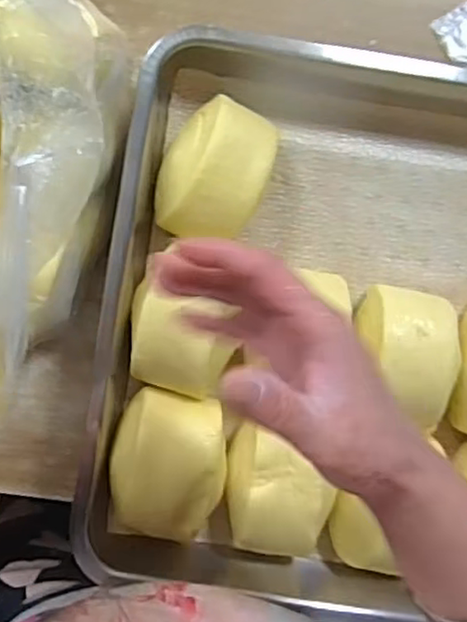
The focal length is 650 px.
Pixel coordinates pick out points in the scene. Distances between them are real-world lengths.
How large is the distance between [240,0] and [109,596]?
1.455ft

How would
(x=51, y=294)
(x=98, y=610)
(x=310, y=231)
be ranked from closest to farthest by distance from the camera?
(x=98, y=610) → (x=51, y=294) → (x=310, y=231)

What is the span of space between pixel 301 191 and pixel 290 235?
34 mm

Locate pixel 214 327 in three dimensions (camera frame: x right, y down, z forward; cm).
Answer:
(-1.1, 0.8, 35.5)

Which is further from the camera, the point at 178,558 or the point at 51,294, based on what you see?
the point at 178,558

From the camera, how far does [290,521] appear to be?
0.468 meters

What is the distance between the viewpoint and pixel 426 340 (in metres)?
0.476

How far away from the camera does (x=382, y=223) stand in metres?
0.516

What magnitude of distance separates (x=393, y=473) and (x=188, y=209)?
229 millimetres

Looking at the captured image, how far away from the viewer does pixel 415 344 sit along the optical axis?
475 millimetres

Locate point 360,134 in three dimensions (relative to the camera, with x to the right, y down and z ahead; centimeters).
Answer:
(9.6, -13.6, 50.6)

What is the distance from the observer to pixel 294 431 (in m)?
0.273

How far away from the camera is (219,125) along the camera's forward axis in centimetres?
43.7

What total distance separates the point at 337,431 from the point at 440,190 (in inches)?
11.80

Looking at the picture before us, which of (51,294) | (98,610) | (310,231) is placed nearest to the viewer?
(98,610)

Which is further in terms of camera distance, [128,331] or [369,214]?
[369,214]

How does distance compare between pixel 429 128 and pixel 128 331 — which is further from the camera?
pixel 429 128

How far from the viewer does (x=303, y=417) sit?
0.272m

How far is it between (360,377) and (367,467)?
0.123 ft

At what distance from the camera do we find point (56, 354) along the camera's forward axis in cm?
51.8

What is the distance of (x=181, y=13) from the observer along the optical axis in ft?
1.688

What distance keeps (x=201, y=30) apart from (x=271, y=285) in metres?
0.228

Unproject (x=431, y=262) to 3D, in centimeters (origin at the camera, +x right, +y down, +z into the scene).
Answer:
(15.0, -3.9, 52.5)
